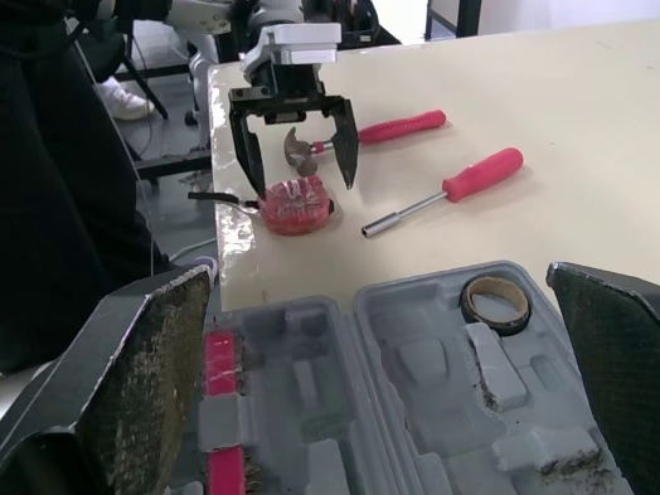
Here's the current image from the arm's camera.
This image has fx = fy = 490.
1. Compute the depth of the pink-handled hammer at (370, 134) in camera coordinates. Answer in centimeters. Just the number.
49
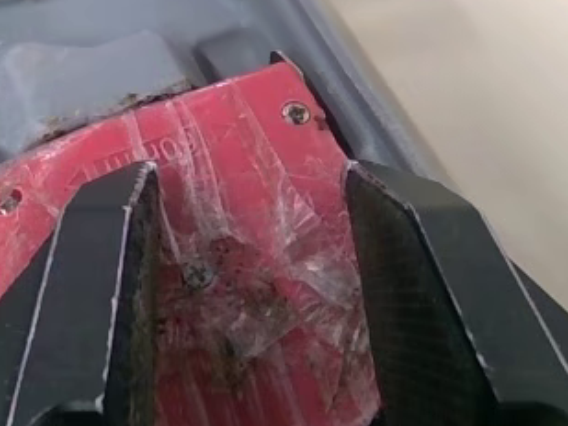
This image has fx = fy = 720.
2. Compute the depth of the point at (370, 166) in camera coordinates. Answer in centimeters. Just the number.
10
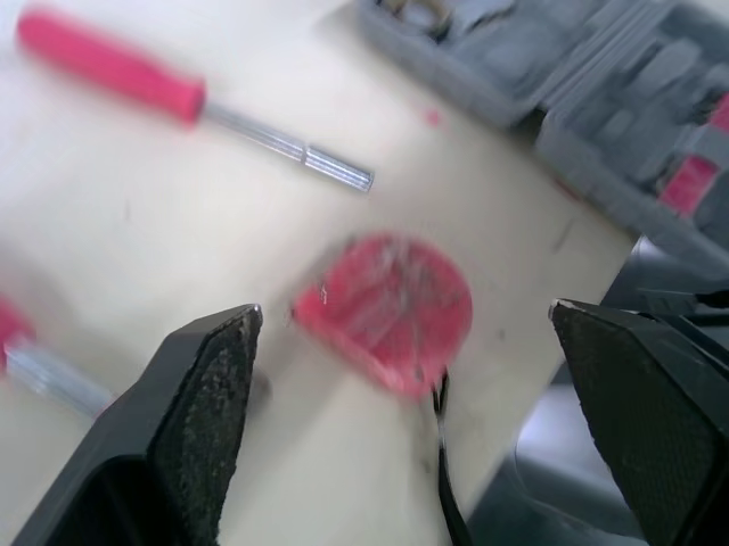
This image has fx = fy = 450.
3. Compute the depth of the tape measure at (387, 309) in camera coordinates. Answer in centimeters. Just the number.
16
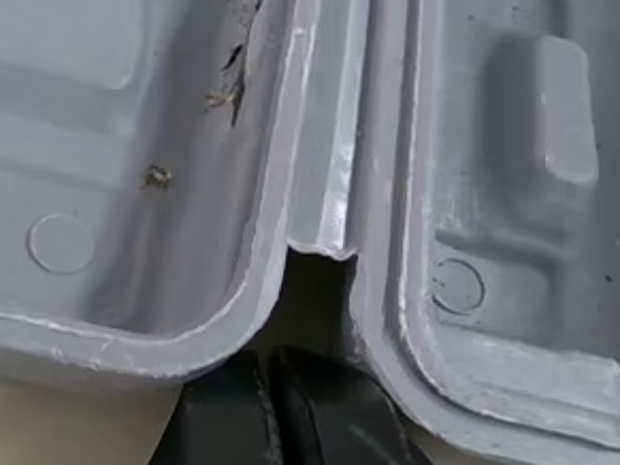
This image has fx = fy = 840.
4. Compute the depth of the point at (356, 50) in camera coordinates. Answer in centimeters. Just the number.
10
